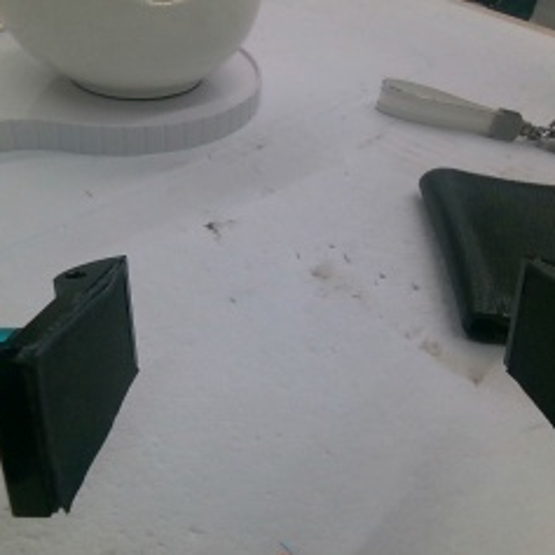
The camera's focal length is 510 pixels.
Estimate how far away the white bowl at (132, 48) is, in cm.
24.4
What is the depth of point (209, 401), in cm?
15.5
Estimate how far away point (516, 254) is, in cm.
20.6
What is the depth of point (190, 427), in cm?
14.8
